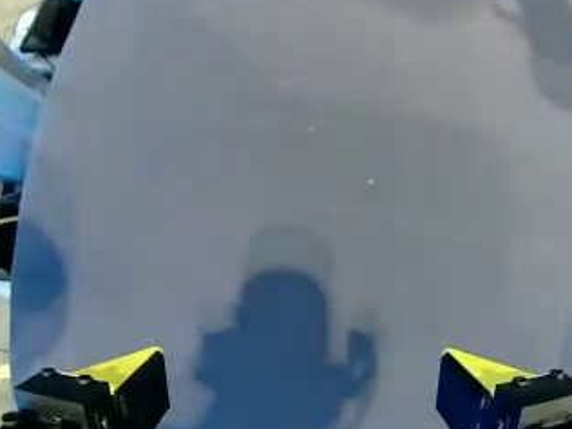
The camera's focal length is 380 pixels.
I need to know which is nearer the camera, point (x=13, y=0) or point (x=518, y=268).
point (x=518, y=268)
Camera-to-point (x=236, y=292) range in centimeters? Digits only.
27.6
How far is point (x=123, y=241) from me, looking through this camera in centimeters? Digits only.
28.4
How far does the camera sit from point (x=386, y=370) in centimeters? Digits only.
26.3
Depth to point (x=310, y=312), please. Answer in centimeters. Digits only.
27.2
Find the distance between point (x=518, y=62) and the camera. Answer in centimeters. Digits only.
29.1
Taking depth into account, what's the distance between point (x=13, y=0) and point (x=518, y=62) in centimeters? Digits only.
197.5
